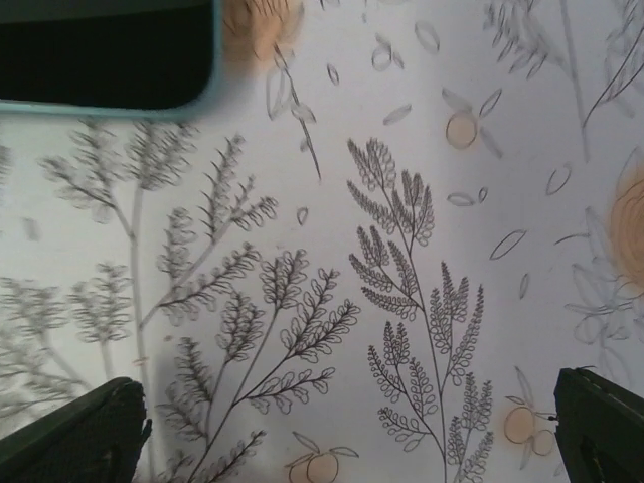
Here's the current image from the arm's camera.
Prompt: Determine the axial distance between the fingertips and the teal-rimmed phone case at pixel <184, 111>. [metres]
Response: 0.031 metres ahead.

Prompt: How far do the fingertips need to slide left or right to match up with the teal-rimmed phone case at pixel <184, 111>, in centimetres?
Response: For the teal-rimmed phone case at pixel <184, 111>: 4.0 centimetres to the left.

